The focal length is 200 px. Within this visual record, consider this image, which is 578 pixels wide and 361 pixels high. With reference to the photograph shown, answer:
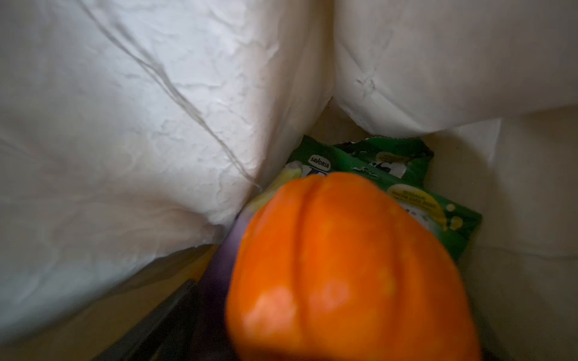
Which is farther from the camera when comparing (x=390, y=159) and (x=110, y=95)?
(x=390, y=159)

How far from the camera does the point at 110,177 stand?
73mm

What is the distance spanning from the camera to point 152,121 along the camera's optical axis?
0.074 m

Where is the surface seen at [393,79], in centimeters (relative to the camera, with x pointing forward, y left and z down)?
(8.6, -4.1, -3.8)

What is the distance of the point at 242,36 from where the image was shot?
61 mm

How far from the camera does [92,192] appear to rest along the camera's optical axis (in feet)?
0.234

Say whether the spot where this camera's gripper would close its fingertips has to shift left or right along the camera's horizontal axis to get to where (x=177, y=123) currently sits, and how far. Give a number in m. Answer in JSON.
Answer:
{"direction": "left", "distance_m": 0.044}

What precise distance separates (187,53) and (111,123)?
1.36 inches

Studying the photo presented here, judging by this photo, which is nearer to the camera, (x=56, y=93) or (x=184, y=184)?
(x=56, y=93)

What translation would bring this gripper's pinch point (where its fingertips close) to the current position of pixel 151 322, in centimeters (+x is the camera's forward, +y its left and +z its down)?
(-2.7, 4.7, -0.5)

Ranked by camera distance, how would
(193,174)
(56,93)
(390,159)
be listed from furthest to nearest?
(390,159), (193,174), (56,93)

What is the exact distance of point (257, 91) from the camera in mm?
76

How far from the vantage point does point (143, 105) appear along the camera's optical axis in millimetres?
71

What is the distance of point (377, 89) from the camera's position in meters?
0.100

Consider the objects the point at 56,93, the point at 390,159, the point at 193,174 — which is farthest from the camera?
the point at 390,159

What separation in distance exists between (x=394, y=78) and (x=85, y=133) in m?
0.114

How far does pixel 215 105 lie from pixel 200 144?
0.018 metres

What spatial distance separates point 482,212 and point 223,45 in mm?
131

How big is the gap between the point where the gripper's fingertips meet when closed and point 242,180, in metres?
0.055

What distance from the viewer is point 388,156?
0.153 meters

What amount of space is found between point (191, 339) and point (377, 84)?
135 millimetres

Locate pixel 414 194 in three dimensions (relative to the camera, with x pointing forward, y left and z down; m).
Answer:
(0.114, -0.066, 0.010)

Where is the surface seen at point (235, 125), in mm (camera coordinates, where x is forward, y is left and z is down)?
(80, 24, -19)

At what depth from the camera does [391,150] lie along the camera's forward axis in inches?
6.13

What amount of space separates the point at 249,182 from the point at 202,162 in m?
0.026

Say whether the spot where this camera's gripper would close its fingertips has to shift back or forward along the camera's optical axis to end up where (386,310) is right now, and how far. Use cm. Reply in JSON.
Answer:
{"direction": "back", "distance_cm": 4.3}
